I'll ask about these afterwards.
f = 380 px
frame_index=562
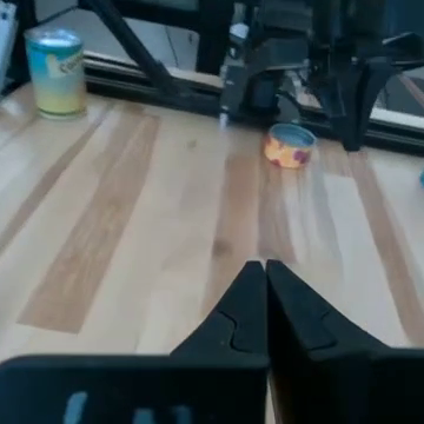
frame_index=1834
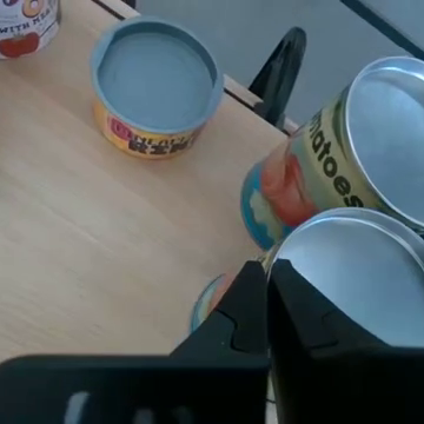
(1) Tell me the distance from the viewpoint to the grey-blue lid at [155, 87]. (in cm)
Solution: 19.1 cm.
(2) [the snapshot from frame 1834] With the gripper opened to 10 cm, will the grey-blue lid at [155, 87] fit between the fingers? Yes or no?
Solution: Yes.
